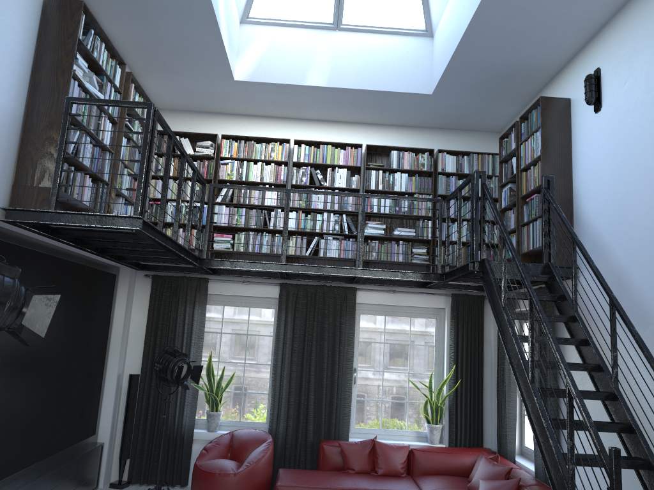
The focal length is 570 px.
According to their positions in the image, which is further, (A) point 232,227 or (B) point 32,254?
(A) point 232,227

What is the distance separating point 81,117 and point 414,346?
15.1 feet

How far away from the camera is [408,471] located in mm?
6298

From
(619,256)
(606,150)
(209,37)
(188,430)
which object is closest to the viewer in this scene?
(619,256)

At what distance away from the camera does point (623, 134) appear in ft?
14.5

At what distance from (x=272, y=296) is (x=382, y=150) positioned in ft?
7.55

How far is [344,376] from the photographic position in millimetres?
6648

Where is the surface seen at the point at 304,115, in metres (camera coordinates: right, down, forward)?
(-0.29, -1.37, 7.23)

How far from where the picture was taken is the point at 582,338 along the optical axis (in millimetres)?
4258

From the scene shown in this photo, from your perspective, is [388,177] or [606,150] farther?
[388,177]

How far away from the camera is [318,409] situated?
660cm

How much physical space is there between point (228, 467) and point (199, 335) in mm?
1594

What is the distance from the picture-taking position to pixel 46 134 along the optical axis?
4.03 meters

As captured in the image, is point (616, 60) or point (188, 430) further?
point (188, 430)

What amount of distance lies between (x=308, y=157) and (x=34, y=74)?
11.4ft

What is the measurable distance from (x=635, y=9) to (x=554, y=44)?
878mm

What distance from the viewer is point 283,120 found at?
7.36m

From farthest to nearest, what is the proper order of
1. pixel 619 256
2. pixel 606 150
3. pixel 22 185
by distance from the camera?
pixel 606 150 → pixel 619 256 → pixel 22 185

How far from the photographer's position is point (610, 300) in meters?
3.87

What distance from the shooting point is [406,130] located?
24.3 ft

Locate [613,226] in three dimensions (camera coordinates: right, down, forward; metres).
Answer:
(2.26, 0.04, 4.47)

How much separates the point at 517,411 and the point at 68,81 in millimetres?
5640

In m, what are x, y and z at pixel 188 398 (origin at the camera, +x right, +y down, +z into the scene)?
(-1.62, 2.06, 6.60)
